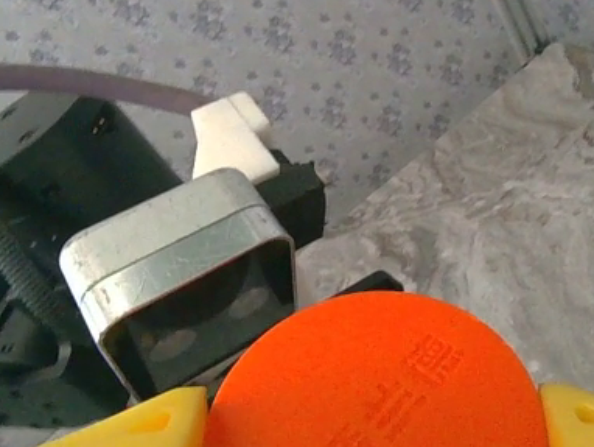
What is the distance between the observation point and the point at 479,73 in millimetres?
858

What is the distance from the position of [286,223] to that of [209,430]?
6.5 centimetres

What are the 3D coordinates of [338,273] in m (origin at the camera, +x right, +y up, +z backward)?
(0.051, -0.060, -0.740)

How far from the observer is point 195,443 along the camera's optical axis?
82 mm

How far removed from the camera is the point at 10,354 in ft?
0.692

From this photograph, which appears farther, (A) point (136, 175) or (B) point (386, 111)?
(B) point (386, 111)

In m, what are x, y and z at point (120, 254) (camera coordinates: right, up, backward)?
(-0.034, -0.006, -0.122)

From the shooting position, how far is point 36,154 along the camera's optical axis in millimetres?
191

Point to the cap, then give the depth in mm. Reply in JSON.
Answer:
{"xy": [377, 441], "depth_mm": 80}

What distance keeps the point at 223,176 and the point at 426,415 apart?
7.0 centimetres

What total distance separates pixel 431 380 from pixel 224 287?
55 millimetres

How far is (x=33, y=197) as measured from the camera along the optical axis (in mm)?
197

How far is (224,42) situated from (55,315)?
1.945 feet

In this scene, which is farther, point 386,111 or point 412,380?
point 386,111

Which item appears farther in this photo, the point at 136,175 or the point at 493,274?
the point at 493,274

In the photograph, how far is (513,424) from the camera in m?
0.079

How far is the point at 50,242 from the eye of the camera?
0.652 feet

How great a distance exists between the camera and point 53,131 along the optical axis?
7.53 inches
